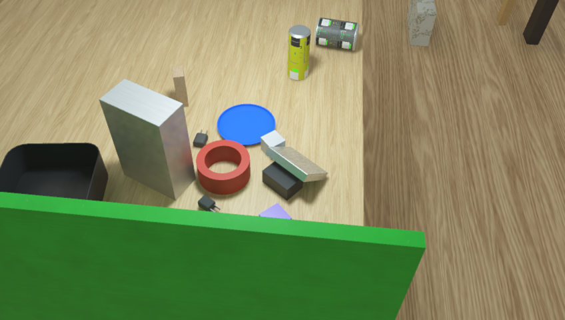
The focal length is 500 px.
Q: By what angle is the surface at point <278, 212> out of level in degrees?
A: 0
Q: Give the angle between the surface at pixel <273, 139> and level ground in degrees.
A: 0
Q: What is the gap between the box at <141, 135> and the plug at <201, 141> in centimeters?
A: 7
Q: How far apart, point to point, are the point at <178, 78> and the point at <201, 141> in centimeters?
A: 16
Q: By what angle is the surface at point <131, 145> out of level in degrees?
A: 90
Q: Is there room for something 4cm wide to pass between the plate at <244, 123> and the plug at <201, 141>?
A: Nope
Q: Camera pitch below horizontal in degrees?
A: 48
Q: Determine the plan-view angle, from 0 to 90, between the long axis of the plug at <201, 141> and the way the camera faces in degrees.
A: 10
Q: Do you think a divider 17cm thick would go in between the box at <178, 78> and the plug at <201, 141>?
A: Nope
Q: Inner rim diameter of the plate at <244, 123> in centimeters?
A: 13
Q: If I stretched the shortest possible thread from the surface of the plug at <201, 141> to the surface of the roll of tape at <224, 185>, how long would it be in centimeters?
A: 3
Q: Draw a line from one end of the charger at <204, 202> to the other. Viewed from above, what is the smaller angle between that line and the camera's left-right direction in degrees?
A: 36
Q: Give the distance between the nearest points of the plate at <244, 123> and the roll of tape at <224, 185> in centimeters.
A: 3
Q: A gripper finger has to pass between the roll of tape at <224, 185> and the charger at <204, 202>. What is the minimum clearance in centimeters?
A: 2
